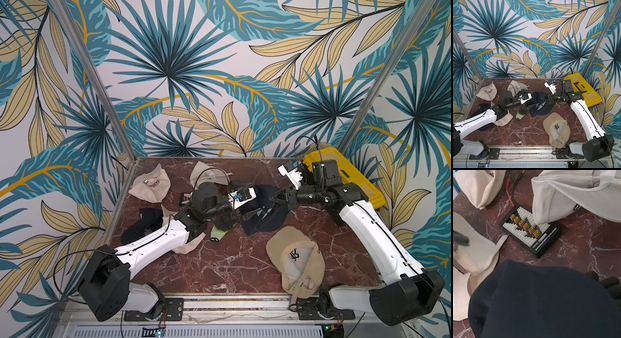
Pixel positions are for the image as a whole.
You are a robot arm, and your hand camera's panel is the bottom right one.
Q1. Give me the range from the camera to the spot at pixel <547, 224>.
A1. Somewhere near 48.2 centimetres.

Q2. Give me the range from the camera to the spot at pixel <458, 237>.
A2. Somewhere near 11.0 centimetres.

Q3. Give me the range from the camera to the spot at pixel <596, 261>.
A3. Somewhere near 42.1 centimetres.

